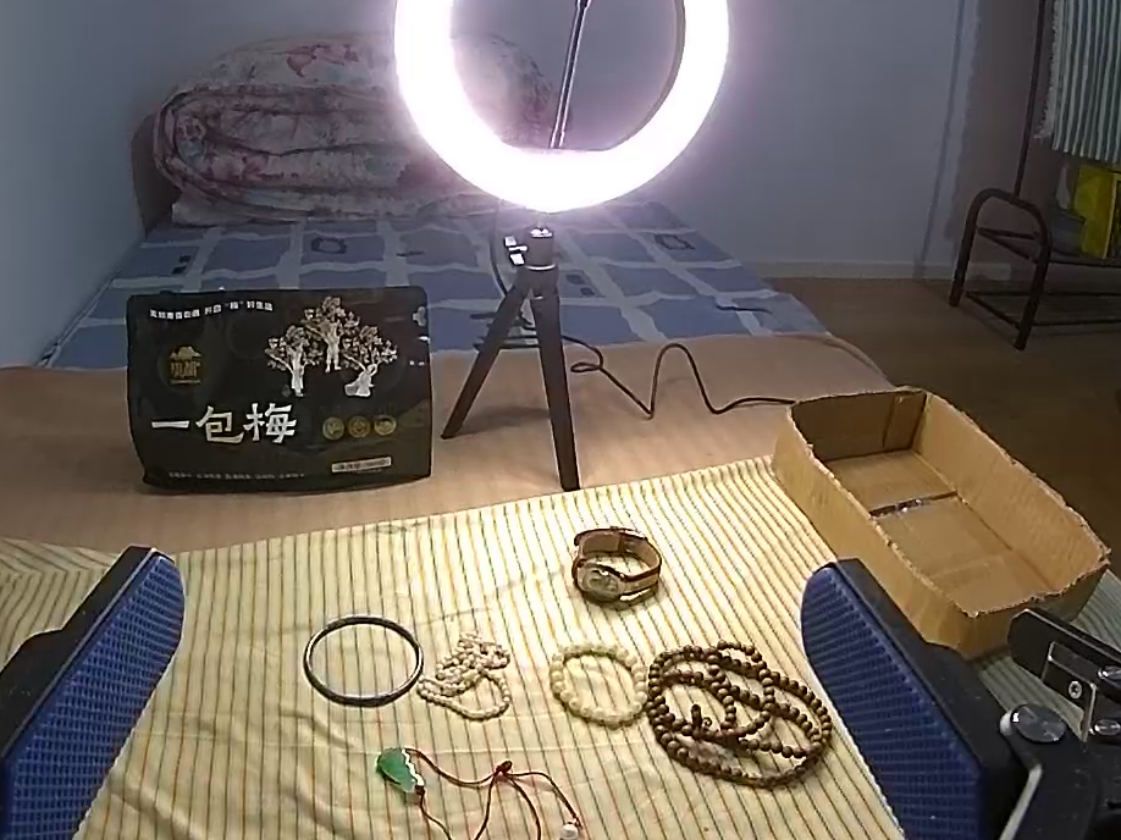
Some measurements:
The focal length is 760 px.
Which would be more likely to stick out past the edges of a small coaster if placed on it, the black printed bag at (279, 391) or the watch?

The black printed bag.

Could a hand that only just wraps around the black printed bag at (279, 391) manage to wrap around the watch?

Yes.

